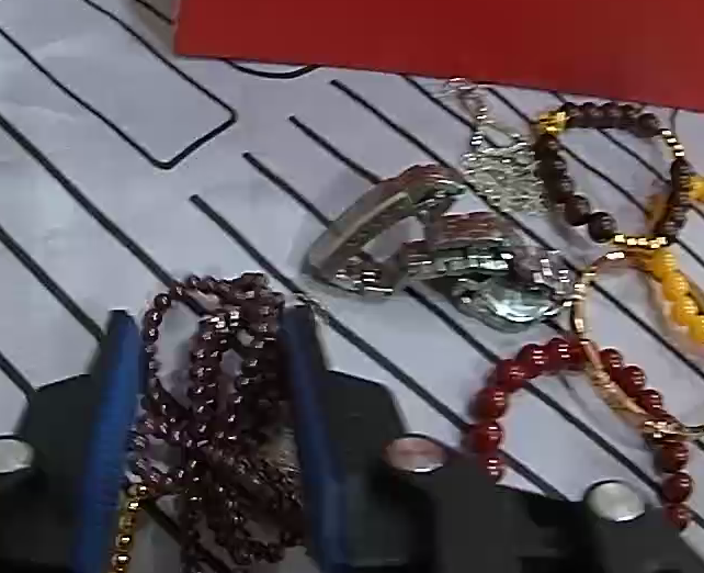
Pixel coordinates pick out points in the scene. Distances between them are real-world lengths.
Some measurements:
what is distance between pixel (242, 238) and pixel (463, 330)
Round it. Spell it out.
five centimetres
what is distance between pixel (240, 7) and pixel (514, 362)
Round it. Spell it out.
eleven centimetres
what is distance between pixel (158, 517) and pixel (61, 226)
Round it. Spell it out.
six centimetres
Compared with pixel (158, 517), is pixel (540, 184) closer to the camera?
no
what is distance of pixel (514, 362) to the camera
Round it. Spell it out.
fifteen centimetres
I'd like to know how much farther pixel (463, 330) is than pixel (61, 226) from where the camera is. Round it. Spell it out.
two centimetres
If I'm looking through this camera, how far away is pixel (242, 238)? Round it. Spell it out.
fifteen centimetres
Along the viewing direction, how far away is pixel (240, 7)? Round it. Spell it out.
fifteen centimetres
